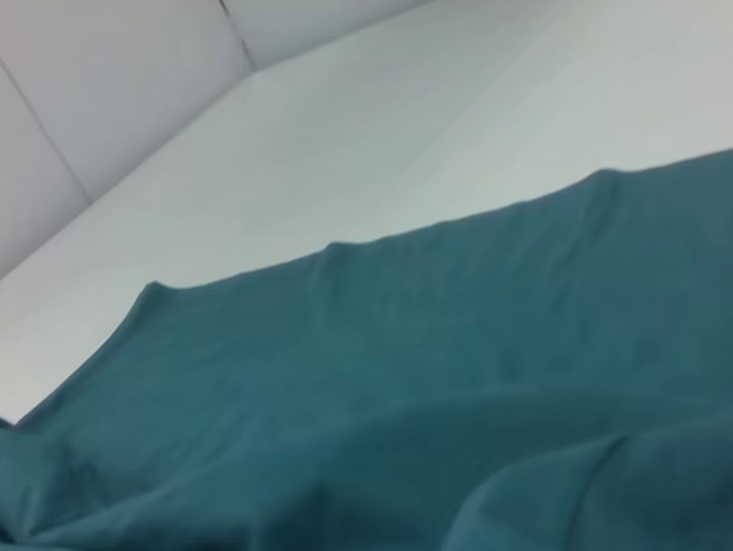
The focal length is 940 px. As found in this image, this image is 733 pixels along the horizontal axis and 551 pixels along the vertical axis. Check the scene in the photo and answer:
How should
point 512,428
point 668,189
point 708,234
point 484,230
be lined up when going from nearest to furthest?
point 512,428 < point 708,234 < point 668,189 < point 484,230

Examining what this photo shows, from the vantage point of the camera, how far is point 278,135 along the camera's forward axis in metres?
1.06

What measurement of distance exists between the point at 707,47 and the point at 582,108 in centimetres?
9.2

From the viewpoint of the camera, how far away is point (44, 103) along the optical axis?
3.971 ft

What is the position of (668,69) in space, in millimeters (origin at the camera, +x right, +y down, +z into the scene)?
(209, -142, 670)

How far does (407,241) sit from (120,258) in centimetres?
40.9

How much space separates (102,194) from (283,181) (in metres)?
0.47

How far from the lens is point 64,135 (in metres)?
1.23

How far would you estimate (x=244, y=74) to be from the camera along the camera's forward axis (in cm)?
148.2

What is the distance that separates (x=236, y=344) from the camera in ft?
1.98

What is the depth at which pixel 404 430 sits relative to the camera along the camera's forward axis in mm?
411

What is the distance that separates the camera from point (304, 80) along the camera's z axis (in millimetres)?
1252

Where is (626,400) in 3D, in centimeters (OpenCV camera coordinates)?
(10.1, 4.9, 37.0)

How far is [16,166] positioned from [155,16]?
32.4 cm

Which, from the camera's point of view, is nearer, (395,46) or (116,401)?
(116,401)

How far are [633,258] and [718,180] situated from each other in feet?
0.23

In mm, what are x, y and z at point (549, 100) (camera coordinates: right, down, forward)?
(140, -133, 733)

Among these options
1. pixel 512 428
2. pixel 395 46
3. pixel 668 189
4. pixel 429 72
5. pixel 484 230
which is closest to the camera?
pixel 512 428

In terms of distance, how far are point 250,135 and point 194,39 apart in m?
0.35

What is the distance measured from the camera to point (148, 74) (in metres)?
1.34

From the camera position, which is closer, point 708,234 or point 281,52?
point 708,234

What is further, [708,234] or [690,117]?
[690,117]

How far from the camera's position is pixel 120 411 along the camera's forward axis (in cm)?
59.0
